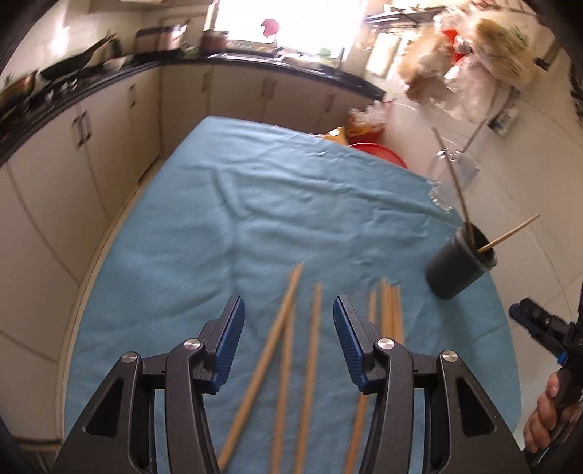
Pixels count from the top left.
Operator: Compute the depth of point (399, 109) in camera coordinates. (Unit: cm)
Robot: ~96.0 centimeters
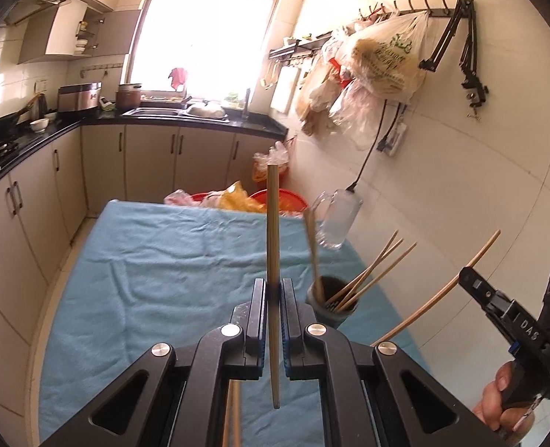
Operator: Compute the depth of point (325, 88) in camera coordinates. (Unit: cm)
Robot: ~86.7 centimeters
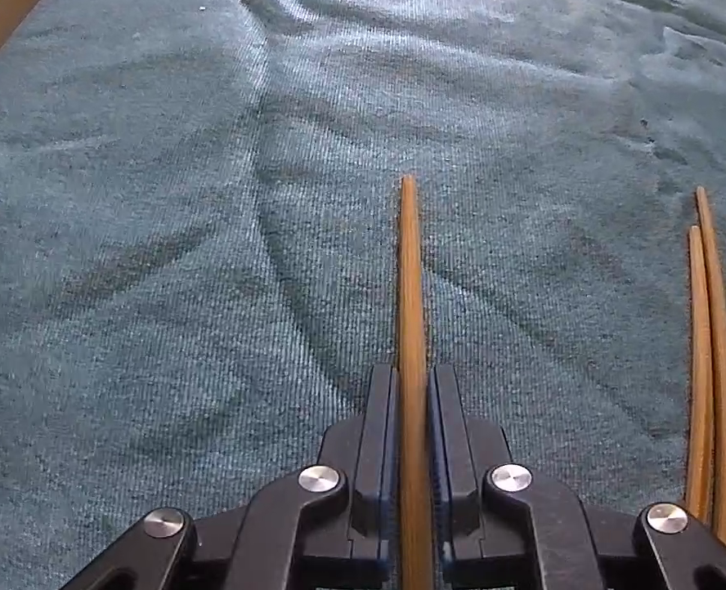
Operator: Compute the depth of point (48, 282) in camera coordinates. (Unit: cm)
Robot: ~13.0 centimeters
